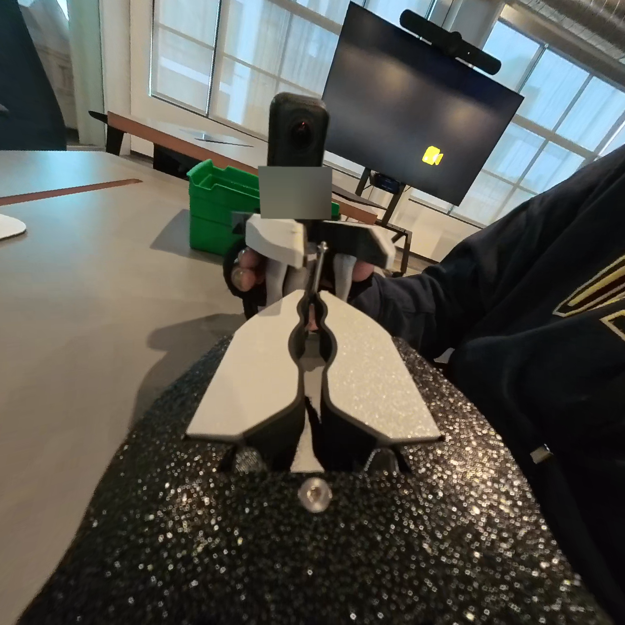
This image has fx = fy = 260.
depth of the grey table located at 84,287 25.4 centimeters
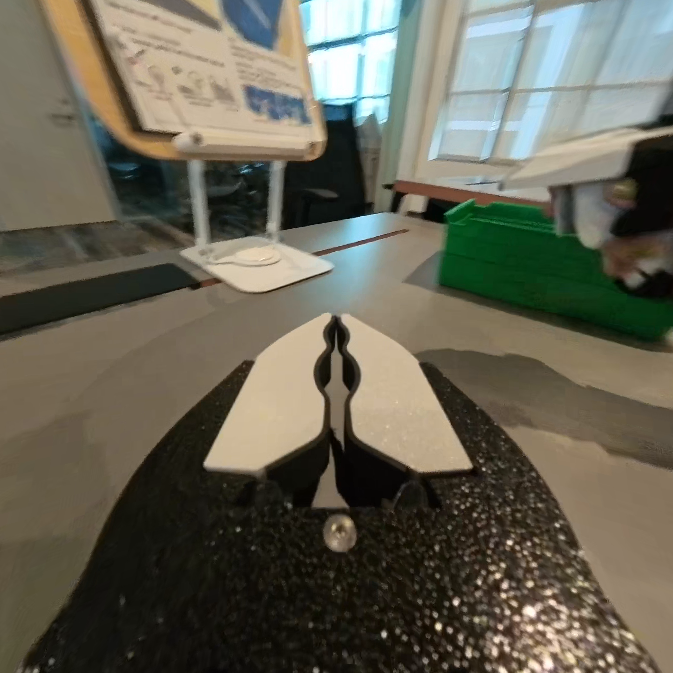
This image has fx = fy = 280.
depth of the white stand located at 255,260 45.0 centimeters
